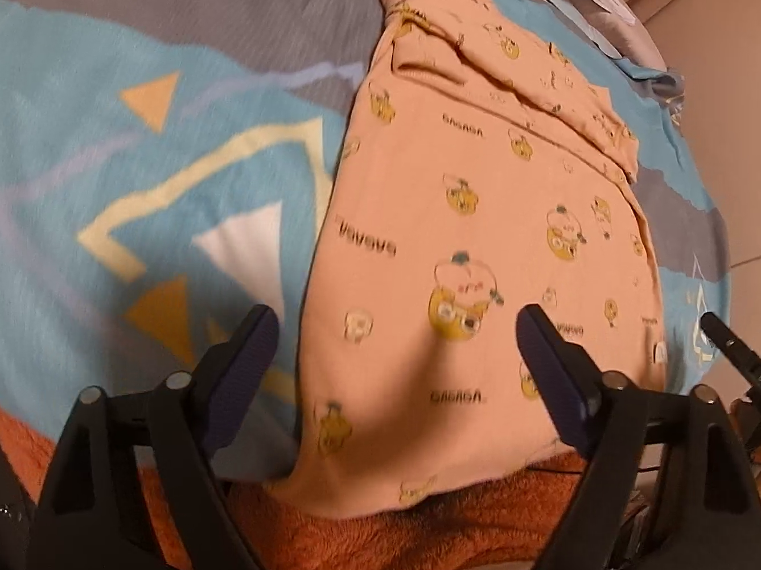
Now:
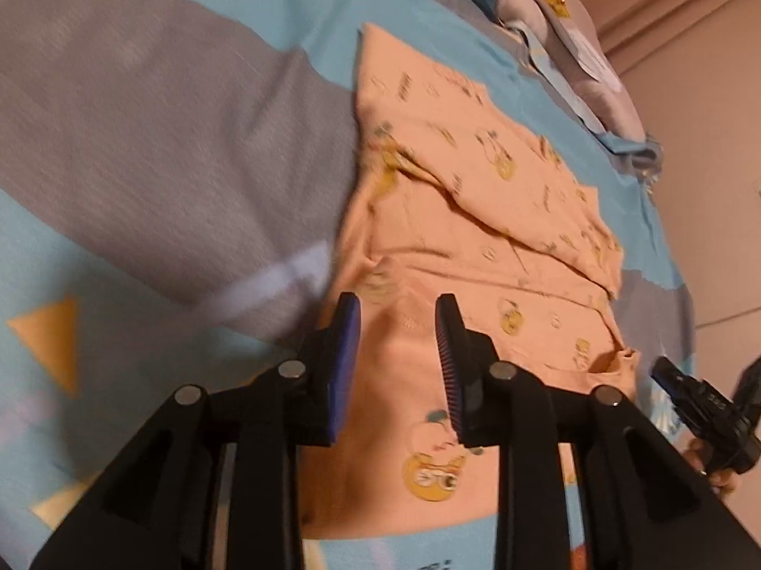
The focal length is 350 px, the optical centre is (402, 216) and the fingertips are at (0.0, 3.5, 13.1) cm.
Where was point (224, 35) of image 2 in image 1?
out of view
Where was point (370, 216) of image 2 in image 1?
[392, 46]
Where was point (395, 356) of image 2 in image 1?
[415, 145]
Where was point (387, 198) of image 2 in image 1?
[404, 36]
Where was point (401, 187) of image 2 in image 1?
[415, 32]
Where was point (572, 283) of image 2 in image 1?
[583, 147]
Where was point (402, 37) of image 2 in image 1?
out of view
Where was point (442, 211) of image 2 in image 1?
[452, 56]
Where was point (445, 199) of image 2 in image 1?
[455, 52]
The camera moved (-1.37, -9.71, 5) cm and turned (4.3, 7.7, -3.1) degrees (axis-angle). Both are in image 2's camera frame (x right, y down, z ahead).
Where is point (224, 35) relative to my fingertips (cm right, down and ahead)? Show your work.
Match in image 1: out of view, so can't triangulate
Estimated depth ≈ 16.9 cm
Right of the camera ≈ -10.6 cm
Down from the camera ≈ -10.8 cm
Offset = (right, down, depth) - fingertips = (-10.6, -10.8, 16.9) - (0.0, 3.5, 13.1) = (-10.6, -14.3, 3.8) cm
If I closed now, would that point be between the fingertips? no
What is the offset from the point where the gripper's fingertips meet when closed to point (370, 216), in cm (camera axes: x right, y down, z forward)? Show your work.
Match in image 1: (392, 46)
Lens distortion: too large to triangulate
Estimated depth ≈ 17.1 cm
Right of the camera = (x - centre x) · depth / focal length = (370 - 402) · 17.1 / 350 = -1.6 cm
Down from the camera = (y - centre y) · depth / focal length = (216 - 216) · 17.1 / 350 = 0.0 cm
Offset = (right, down, depth) - fingertips = (-1.6, 0.0, 17.1) - (0.0, 3.5, 13.1) = (-1.6, -3.5, 4.0) cm
If I closed now, would that point be between the fingertips? no
